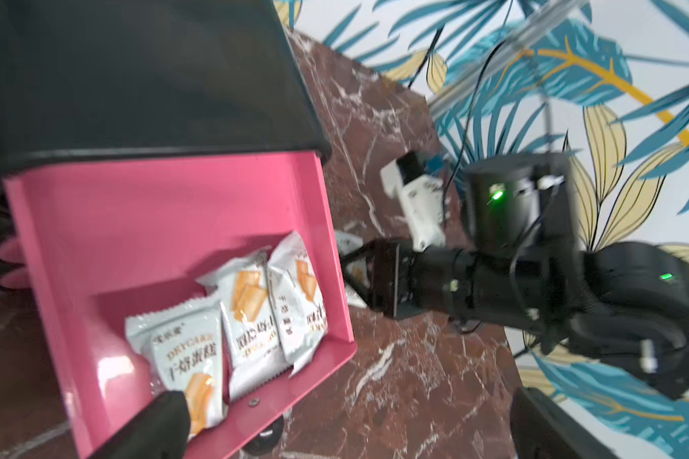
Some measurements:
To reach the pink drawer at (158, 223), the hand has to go left.
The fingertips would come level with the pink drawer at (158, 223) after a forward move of 115 millimetres.
